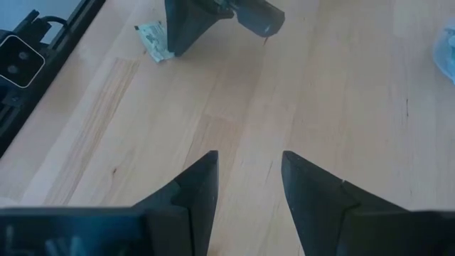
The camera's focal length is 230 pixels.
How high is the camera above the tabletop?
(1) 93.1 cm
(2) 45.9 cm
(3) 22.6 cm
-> (3) 22.6 cm
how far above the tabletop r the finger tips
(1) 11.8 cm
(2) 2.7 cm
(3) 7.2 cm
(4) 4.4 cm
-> (1) 11.8 cm
